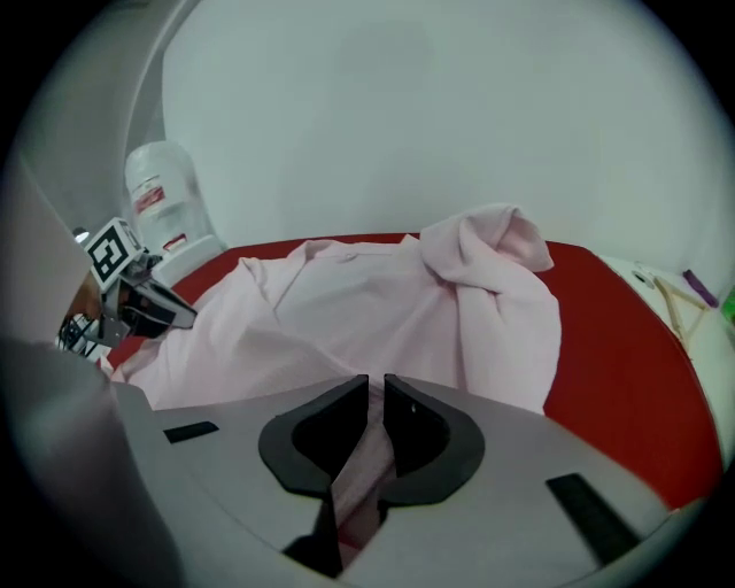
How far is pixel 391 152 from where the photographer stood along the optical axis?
0.294m

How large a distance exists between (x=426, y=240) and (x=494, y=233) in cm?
8.4

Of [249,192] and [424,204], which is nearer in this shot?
[424,204]

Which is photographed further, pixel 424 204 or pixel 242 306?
pixel 424 204

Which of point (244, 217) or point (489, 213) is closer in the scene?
point (489, 213)

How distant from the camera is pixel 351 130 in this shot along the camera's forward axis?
284mm

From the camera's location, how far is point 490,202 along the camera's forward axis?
289mm

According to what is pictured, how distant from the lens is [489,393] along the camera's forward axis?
75 millimetres

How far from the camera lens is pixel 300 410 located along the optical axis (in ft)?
0.206

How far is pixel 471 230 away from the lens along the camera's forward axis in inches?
6.24

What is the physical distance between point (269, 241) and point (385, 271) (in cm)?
49.4

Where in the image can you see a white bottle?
(161, 202)

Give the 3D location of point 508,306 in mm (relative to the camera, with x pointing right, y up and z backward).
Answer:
(103, -12, -116)

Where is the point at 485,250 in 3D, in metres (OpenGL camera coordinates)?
(0.106, 0.039, -0.150)

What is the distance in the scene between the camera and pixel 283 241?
0.488 meters

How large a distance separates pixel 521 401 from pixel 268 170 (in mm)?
625

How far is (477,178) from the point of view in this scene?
275 millimetres

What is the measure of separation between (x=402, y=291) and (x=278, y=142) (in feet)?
1.608
